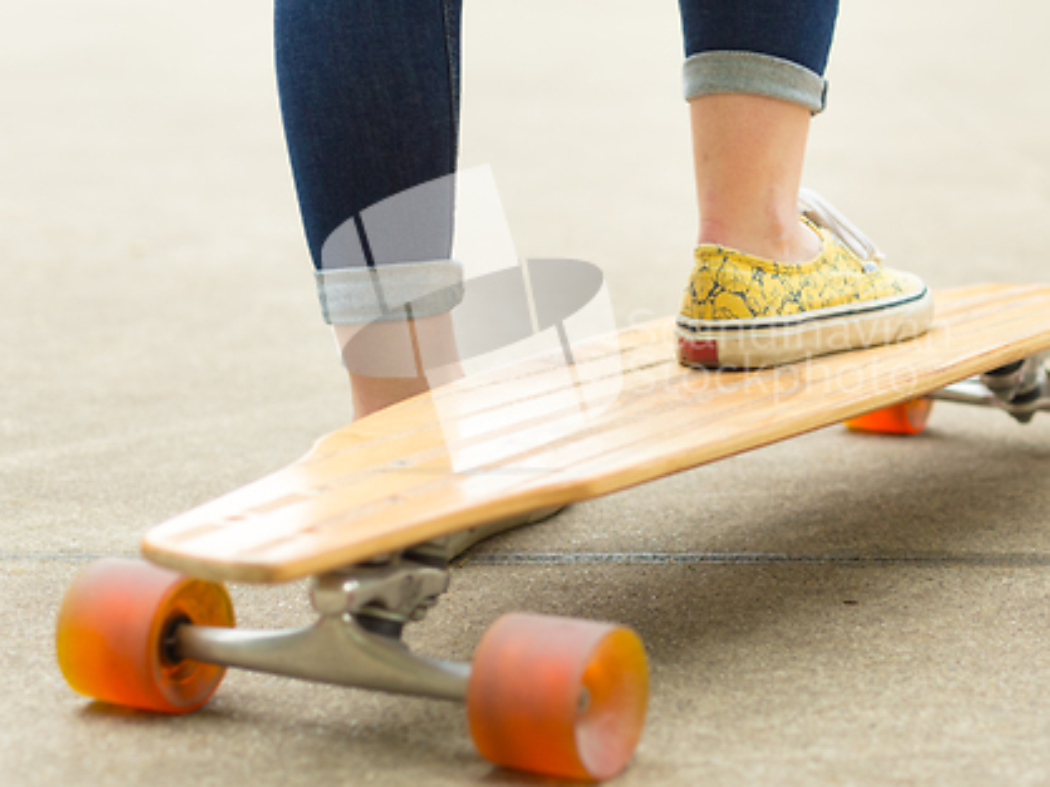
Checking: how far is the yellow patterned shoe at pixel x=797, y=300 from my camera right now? 1.60 m
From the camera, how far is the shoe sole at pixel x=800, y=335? 1.61 m
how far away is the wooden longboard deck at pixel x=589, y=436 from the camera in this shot 1.46 m
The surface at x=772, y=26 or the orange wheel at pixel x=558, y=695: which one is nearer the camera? the orange wheel at pixel x=558, y=695
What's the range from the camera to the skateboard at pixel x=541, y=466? 1.40 m
